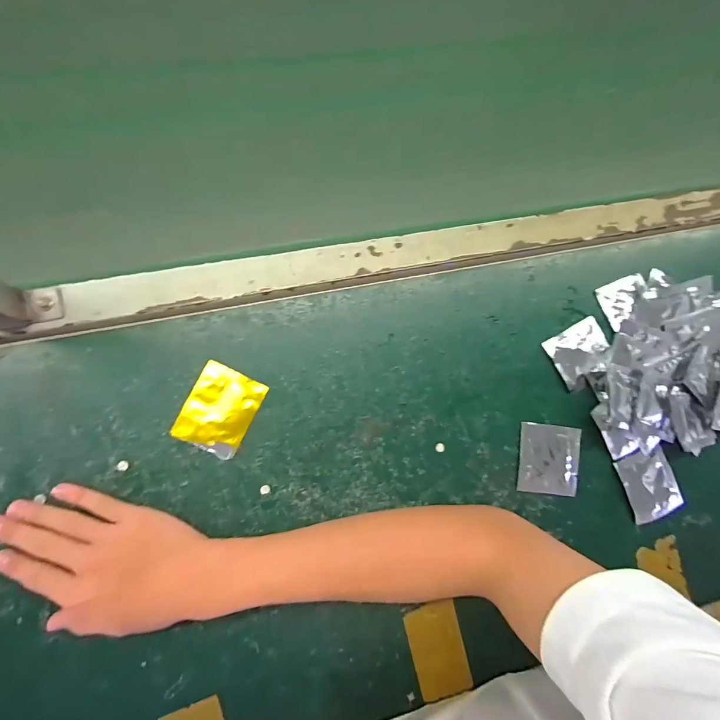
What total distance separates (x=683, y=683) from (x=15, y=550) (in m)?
0.446

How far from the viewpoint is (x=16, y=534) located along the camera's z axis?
0.297 meters

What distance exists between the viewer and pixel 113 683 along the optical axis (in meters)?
0.304

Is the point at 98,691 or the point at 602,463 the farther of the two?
the point at 602,463

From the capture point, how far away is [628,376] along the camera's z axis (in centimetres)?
37.3

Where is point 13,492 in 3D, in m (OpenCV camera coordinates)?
(-0.291, 0.111, 0.311)

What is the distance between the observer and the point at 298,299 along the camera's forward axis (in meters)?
0.365

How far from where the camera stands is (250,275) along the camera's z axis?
0.357m

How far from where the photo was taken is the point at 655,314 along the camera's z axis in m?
0.396

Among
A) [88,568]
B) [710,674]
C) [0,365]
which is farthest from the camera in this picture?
[0,365]

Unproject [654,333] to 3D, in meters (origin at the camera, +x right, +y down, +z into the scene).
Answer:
(0.312, -0.028, 0.392)

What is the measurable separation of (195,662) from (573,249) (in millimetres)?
544

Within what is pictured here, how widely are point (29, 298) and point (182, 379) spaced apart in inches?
5.81

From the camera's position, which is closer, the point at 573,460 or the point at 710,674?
the point at 710,674

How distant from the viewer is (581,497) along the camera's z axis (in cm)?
37.9

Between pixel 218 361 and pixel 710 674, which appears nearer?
pixel 710 674

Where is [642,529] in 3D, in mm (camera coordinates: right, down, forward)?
(294, 176, 385)

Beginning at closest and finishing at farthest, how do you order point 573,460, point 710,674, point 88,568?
1. point 710,674
2. point 88,568
3. point 573,460

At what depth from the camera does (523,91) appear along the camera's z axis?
2.494ft

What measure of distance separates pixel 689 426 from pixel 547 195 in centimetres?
74.5

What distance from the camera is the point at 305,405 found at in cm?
35.2

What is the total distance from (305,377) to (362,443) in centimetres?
8.4

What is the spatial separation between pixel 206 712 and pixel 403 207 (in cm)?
95.6
